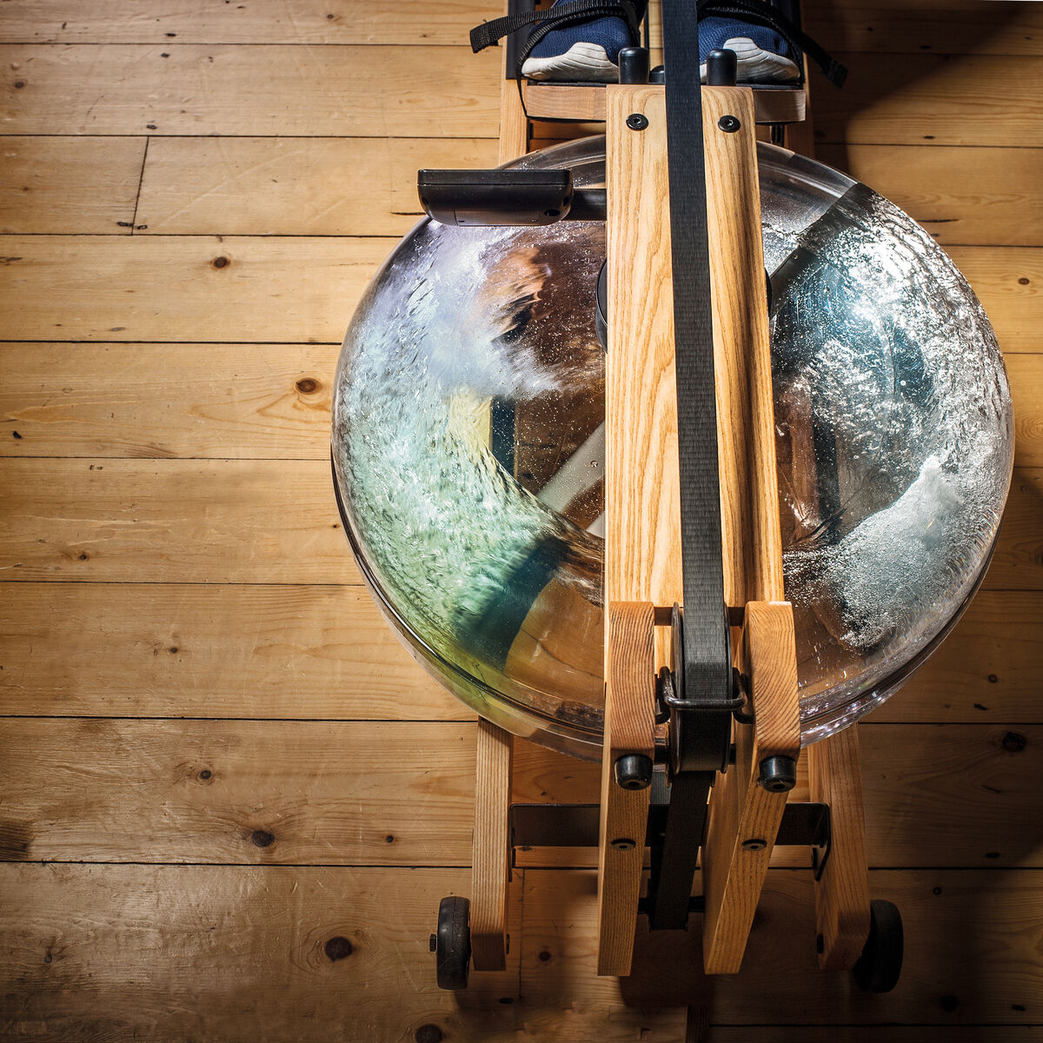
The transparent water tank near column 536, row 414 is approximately 19.8 inches in width.
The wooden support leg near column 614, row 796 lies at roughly 37.9 inches from the camera.
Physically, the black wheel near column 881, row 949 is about 3.3 inches in length.
